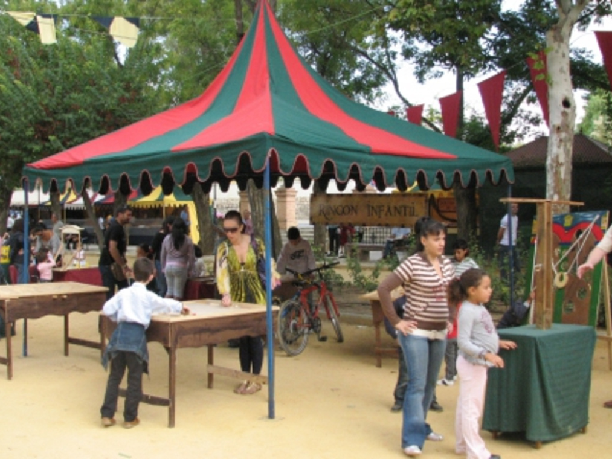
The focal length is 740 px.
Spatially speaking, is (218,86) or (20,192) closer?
(218,86)

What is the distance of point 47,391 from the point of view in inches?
295

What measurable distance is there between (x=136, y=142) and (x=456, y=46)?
21.4ft

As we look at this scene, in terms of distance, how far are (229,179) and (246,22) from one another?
13764 mm

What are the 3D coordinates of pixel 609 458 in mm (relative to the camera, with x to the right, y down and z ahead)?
(2193, 1650, 5354)

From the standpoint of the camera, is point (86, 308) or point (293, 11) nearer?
point (86, 308)

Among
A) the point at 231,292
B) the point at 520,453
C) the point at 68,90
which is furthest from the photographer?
the point at 68,90

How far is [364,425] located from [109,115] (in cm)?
1425

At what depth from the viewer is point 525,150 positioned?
18.2 m

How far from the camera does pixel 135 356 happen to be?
5.97m

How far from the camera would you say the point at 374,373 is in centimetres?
813

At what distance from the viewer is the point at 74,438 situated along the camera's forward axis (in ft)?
19.3

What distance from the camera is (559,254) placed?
8.25 m

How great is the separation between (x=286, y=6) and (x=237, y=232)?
53.7 ft

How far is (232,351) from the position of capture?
958 centimetres

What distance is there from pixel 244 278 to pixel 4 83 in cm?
1402

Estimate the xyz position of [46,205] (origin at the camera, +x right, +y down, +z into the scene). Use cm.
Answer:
(-1369, -126, 3902)

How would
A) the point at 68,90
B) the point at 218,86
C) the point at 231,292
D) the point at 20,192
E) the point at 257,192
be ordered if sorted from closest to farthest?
the point at 231,292 → the point at 218,86 → the point at 257,192 → the point at 68,90 → the point at 20,192

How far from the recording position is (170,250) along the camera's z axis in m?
10.1

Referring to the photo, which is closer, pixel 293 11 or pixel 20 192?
pixel 293 11

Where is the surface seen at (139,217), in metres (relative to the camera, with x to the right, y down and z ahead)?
(-8.54, -0.60, 37.91)

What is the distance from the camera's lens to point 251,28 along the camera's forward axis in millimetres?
9701

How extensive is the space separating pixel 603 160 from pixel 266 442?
12.8 metres
